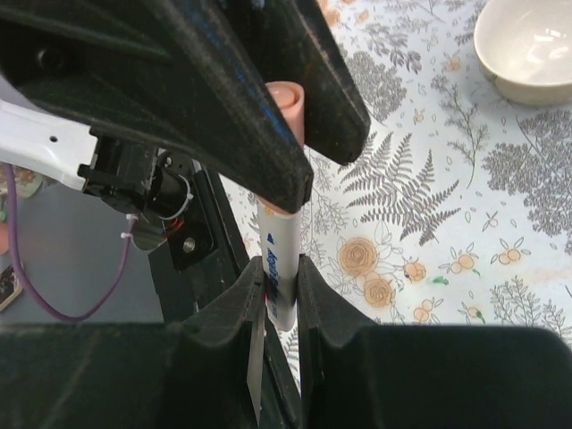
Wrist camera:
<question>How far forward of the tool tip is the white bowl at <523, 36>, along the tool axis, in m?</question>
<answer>~0.250 m</answer>
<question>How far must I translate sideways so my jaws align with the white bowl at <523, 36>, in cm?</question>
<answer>Right by 21.6 cm</answer>
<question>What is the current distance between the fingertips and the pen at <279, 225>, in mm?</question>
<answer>~57 mm</answer>
